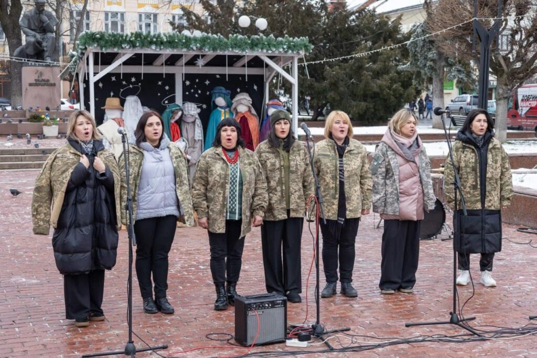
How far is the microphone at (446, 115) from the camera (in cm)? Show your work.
Opposite edges: (434, 108), (455, 124)
Actual size across the view ~ 23.1 cm
Size in pixels = sqrt((455 - 434)**2 + (124 - 108)**2) = 26 px
Focal length ~ 730 px
Depth = focal length * actual size / size in pixels = 730 * 23.1 / 26 = 648.6 cm
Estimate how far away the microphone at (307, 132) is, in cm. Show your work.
Opposite edges: (302, 122), (310, 141)
Actual size across the view ~ 16.3 cm
Size in pixels = sqrt((310 - 302)**2 + (141 - 122)**2) = 21 px
Depth = focal length * actual size / size in pixels = 730 * 16.3 / 21 = 566.6 cm
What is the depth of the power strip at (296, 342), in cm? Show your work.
Opposite edges: (285, 342), (308, 343)
Actual size across the view ~ 17.7 cm
Size in pixels = sqrt((308 - 285)**2 + (343 - 342)**2) = 23 px
Depth = focal length * actual size / size in pixels = 730 * 17.7 / 23 = 561.8 cm
